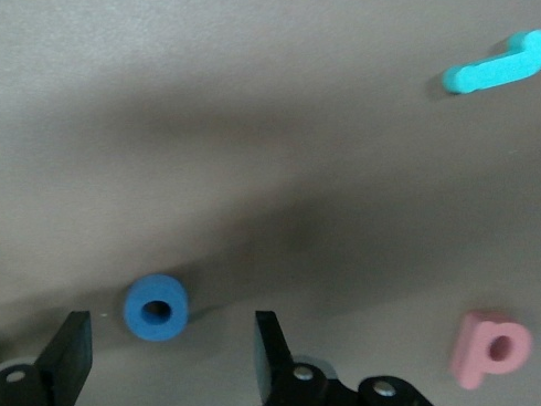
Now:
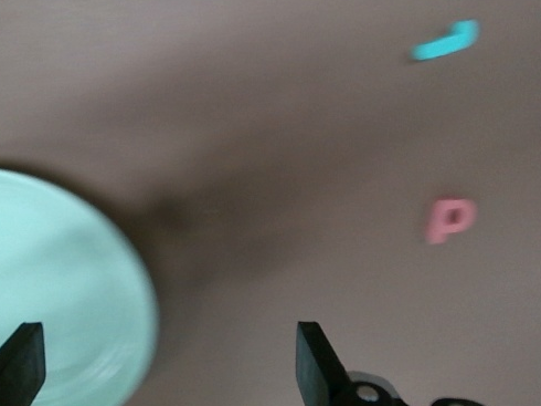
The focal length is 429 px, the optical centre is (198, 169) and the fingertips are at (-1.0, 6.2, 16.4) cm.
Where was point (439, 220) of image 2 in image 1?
[477, 351]
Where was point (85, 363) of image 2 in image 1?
out of view
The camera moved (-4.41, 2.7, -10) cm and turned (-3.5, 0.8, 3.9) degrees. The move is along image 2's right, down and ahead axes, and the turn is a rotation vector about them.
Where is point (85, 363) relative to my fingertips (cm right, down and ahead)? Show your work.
In image 1: out of view, so can't triangulate
Depth by eye ≈ 28.5 cm
Right of the camera = (x - centre x) × depth / focal length = (85 - 198) × 28.5 / 429 = -7.5 cm
Down from the camera = (y - centre y) × depth / focal length = (363 - 169) × 28.5 / 429 = 12.9 cm
From the fingertips = (right, down, depth) - fingertips = (-7.5, 12.9, 28.5) - (-1.0, 6.2, 16.4) = (-6.5, 6.7, 12.1) cm
Would the fingertips close on that exact spot? no
